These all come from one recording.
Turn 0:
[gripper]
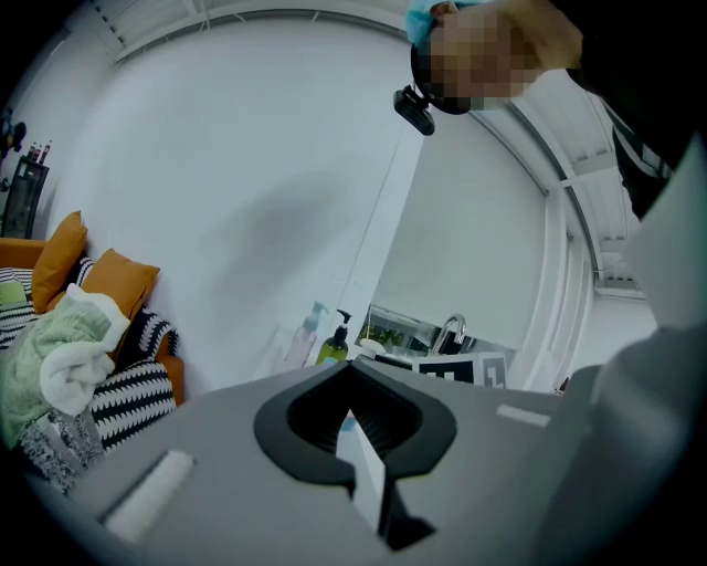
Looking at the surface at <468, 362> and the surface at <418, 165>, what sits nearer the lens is the surface at <468, 362>.
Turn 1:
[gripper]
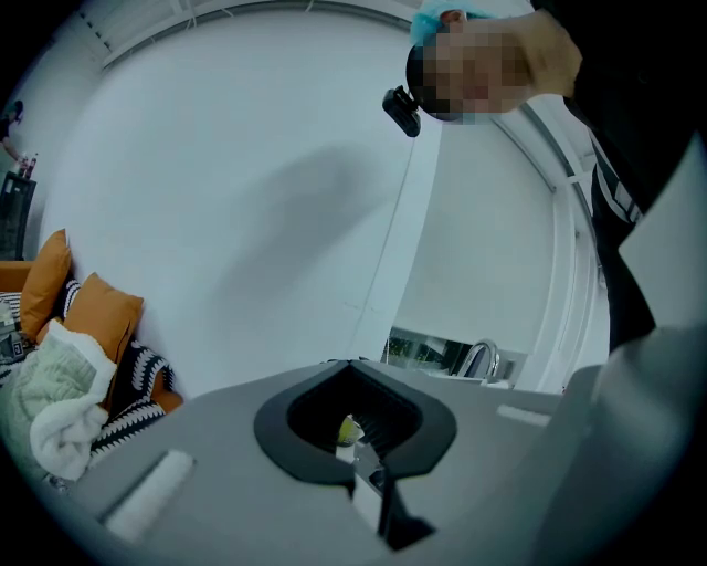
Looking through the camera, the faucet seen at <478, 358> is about 14.6 in away.
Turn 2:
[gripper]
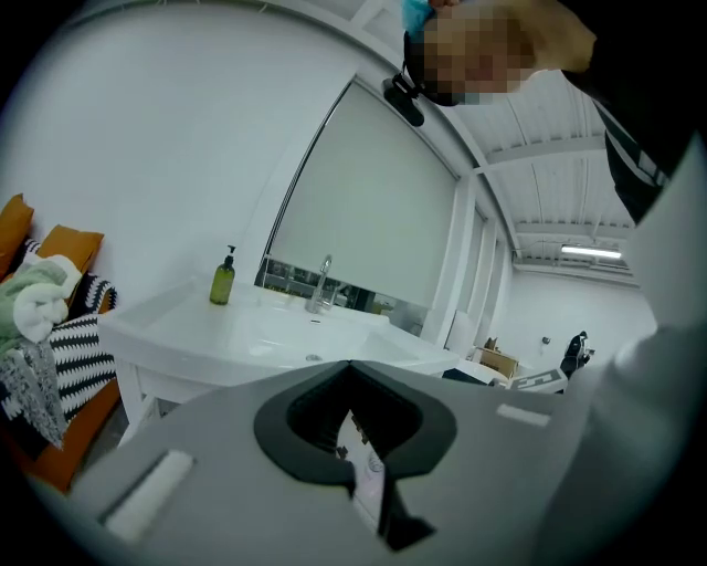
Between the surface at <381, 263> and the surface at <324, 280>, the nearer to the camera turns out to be the surface at <324, 280>.
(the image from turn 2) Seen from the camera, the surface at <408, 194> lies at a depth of 48.8 in.
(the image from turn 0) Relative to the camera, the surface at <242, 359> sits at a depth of 18.2 in.
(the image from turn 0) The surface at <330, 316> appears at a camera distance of 19.8 in.
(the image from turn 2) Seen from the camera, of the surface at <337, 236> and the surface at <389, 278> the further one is the surface at <389, 278>.
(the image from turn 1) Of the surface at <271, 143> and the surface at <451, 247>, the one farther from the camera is the surface at <451, 247>.
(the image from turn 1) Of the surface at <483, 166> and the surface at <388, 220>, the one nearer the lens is the surface at <388, 220>.
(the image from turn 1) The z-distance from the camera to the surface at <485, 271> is 27.1 in.
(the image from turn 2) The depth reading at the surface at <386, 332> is 31.7 in.
